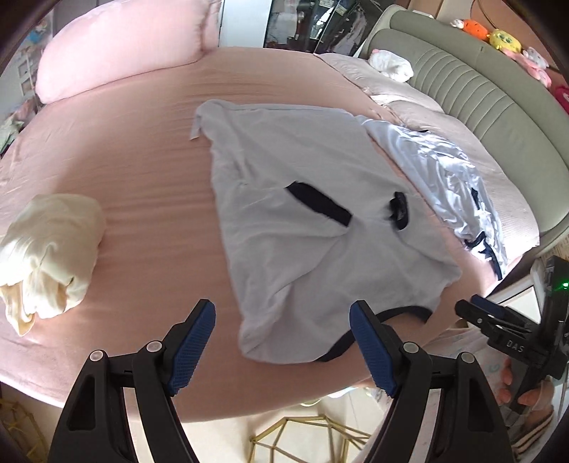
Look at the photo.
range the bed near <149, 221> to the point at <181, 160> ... 102 mm
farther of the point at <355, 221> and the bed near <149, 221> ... The point at <355, 221>
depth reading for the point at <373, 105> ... 539 mm
